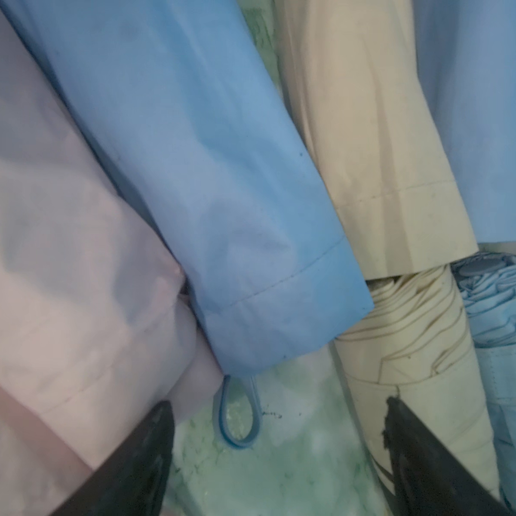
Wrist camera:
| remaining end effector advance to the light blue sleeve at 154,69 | 1.5 inches. |
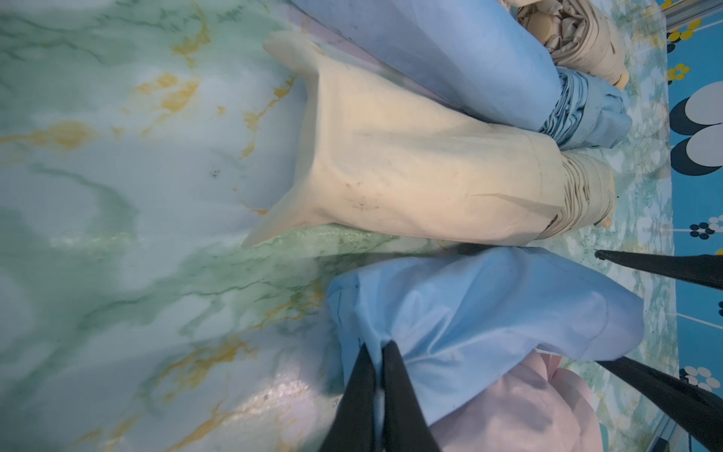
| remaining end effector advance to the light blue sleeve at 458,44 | 2.7 inches. |
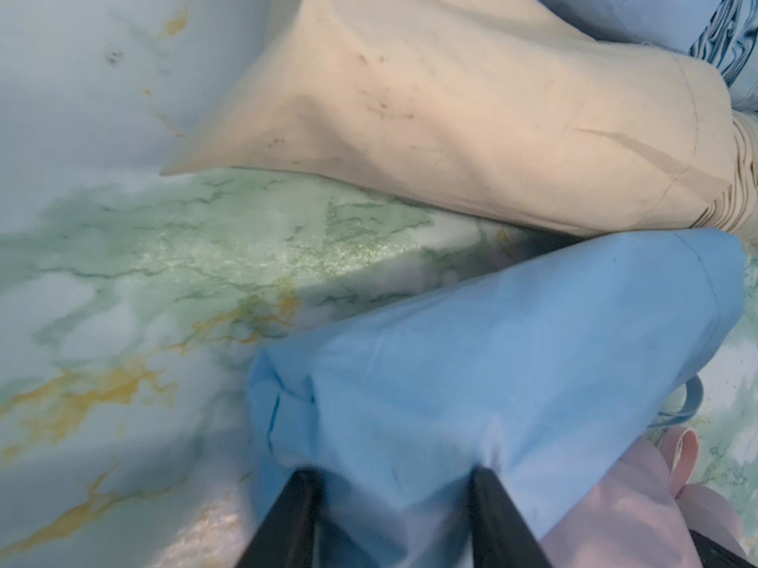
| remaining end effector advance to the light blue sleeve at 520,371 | 0.6 inches. |
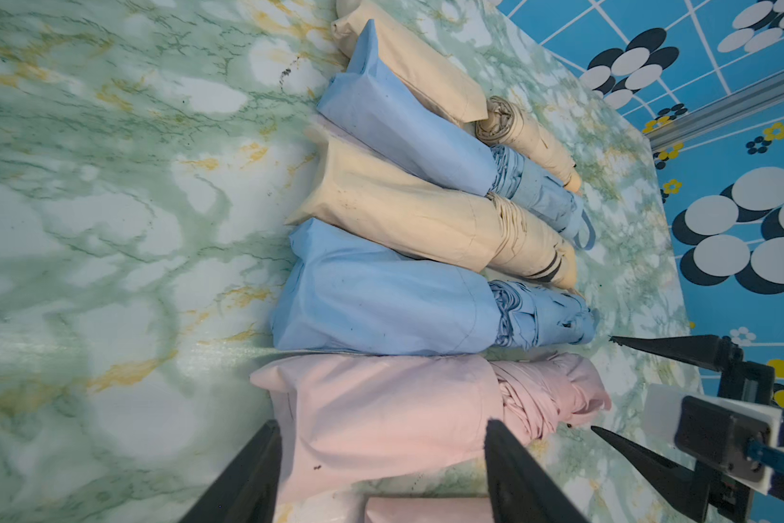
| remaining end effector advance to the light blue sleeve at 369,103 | 7.3 inches. |
